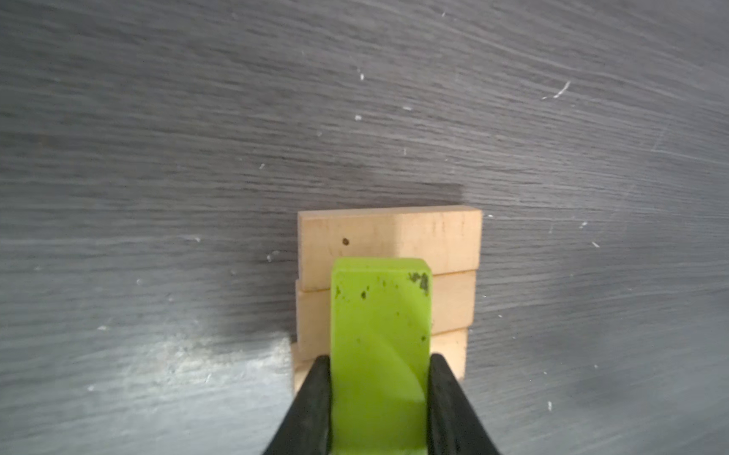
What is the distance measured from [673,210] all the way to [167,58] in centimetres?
29.5

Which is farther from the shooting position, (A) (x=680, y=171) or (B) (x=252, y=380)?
(A) (x=680, y=171)

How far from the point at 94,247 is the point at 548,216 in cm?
19.3

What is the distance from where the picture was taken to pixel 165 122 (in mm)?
91

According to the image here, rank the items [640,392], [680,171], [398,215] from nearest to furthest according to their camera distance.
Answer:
1. [398,215]
2. [680,171]
3. [640,392]

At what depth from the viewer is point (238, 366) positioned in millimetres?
113

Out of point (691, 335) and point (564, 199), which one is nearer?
point (564, 199)

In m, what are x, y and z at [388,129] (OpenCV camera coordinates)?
(0.010, -0.038, 0.113)

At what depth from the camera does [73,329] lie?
0.311 ft

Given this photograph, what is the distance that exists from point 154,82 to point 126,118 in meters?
0.013

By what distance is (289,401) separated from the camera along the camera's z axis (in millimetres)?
123

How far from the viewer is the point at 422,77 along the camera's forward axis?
0.113m

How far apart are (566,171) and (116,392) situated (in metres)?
0.214

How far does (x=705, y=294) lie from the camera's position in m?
0.219

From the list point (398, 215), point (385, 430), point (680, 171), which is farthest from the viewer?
point (680, 171)

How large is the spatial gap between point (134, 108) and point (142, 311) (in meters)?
0.061

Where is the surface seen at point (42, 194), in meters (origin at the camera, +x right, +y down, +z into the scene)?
(-0.093, -0.009, 0.086)

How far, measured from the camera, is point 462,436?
64 millimetres

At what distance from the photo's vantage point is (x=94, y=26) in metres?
0.081

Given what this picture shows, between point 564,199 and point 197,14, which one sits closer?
point 197,14

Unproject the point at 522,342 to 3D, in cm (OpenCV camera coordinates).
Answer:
(9.0, 6.0, 16.0)

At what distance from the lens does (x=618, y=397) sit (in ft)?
0.666
